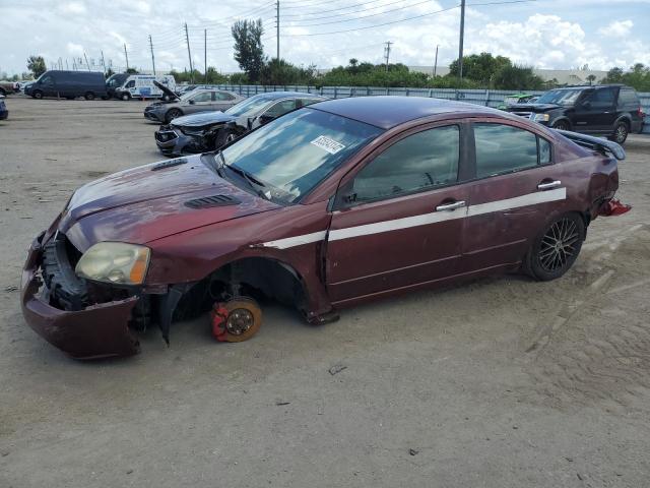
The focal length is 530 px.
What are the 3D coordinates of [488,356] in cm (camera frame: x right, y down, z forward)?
(108, 75, 354)

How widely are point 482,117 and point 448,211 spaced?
2.90 ft

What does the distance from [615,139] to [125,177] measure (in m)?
15.7

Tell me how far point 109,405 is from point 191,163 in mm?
2260

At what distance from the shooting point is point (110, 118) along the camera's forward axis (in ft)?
76.8

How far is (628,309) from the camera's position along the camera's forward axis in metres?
4.28

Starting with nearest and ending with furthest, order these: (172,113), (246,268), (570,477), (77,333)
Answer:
(570,477) < (77,333) < (246,268) < (172,113)

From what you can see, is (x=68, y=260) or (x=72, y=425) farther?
(x=68, y=260)

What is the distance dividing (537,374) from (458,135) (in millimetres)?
1807

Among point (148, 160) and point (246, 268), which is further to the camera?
point (148, 160)

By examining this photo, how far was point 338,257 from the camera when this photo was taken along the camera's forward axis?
11.6 feet

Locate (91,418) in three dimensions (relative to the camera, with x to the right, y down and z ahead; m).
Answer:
(-1.22, 0.91, 2.78)

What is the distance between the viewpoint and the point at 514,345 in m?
3.70

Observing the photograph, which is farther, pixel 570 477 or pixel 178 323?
pixel 178 323

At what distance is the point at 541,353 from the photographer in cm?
359

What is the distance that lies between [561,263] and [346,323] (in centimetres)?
219

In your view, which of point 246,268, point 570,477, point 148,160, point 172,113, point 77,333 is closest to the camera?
point 570,477

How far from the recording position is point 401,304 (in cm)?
426

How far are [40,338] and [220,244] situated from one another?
56.1 inches

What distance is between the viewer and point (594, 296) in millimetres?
4535

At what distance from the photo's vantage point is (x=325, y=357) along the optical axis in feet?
11.3

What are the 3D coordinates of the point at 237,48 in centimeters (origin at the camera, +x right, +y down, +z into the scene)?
(-984, -2189, 5956)

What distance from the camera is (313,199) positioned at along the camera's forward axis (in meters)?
3.49
